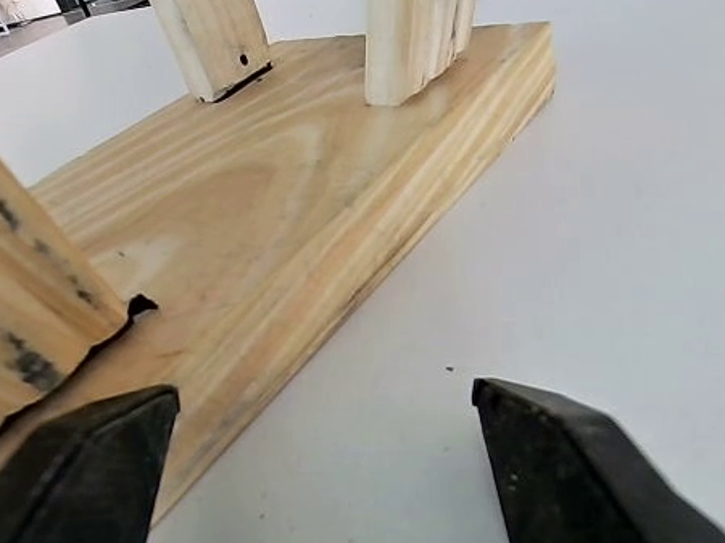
How much distance separates the camera from the spot at (327, 76)? No need to be exact.
The camera is 246 mm from the spot at (327, 76).
Need the farther of the spot at (29, 490) and the spot at (487, 414) from the camera.
The spot at (487, 414), by depth.
which is nearer, the spot at (398, 4) or the spot at (522, 337)
Going with the spot at (522, 337).
Estimate the distance from the camera to the spot at (100, 323). No need to be exact.
Estimated at 115 mm.
